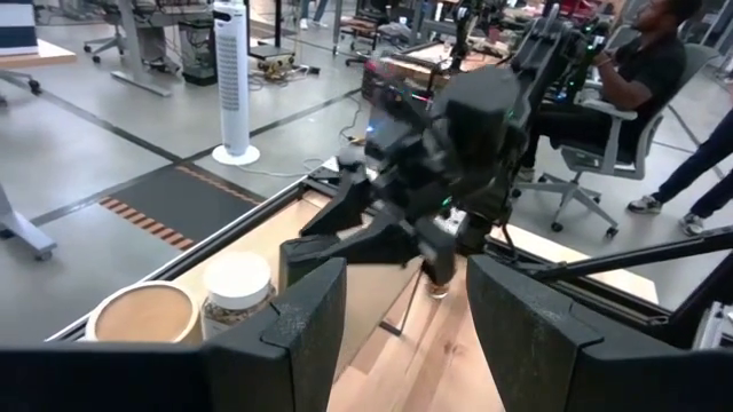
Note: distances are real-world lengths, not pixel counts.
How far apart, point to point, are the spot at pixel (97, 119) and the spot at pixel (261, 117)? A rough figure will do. 1.2m
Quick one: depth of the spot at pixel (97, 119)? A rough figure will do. 2.7m
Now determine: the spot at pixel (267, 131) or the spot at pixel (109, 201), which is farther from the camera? the spot at pixel (267, 131)
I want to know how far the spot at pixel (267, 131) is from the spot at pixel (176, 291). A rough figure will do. 2.9m
